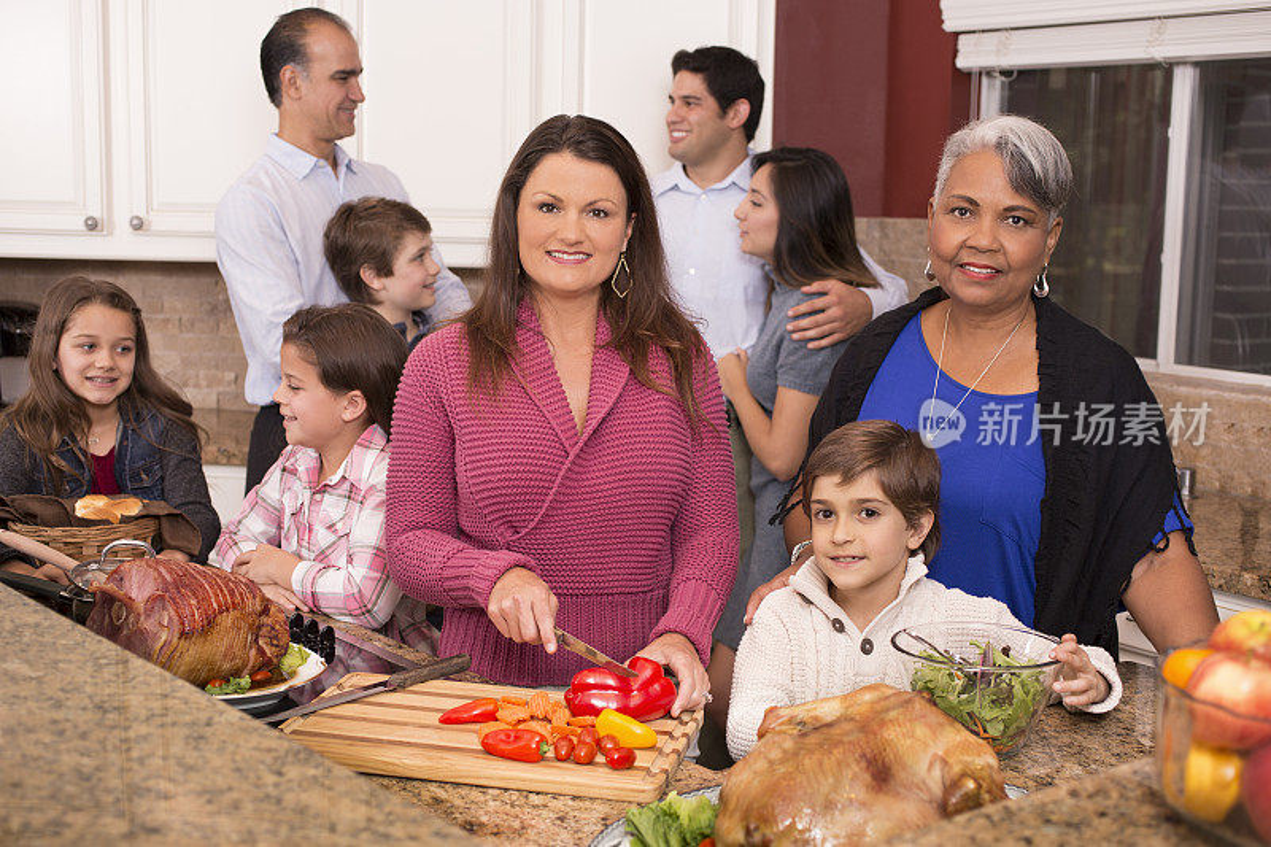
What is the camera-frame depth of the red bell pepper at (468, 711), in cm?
128.9
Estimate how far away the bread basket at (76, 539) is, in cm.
173.9
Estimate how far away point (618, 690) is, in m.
1.328
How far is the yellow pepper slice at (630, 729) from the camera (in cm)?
125.7
